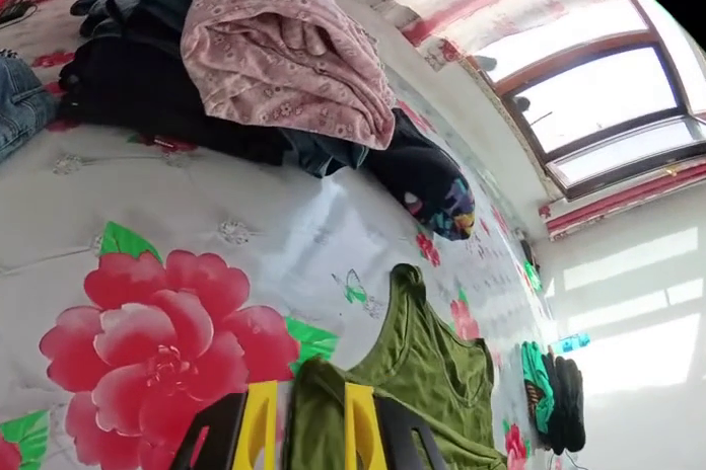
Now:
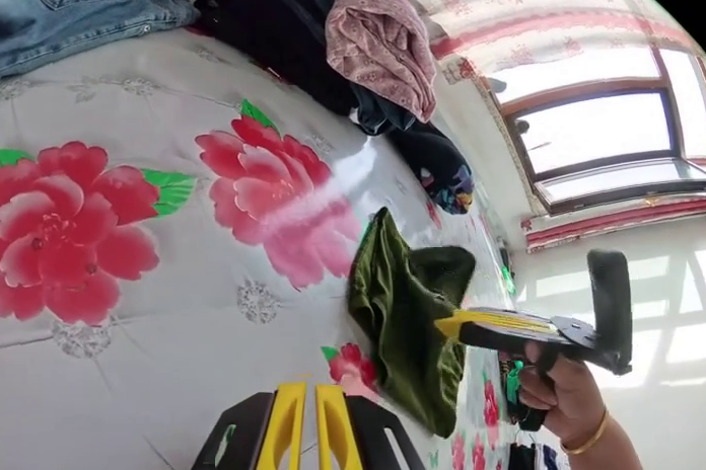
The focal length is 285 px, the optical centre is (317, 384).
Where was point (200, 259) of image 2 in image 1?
out of view
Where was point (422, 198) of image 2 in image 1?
[410, 231]
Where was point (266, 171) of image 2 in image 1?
[136, 345]
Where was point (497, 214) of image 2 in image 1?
[512, 203]
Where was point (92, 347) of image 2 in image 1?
out of view
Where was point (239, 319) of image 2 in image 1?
out of view
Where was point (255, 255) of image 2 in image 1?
out of view
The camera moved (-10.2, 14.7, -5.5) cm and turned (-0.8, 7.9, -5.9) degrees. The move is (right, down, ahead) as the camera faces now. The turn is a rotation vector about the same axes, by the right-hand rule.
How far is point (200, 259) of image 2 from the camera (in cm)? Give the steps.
Match in image 1: out of view, so can't triangulate
Depth ≈ 16.6 cm
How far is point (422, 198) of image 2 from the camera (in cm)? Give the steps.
Match in image 1: (410, 231)
Lens distortion: too large to triangulate
Depth ≈ 52.9 cm
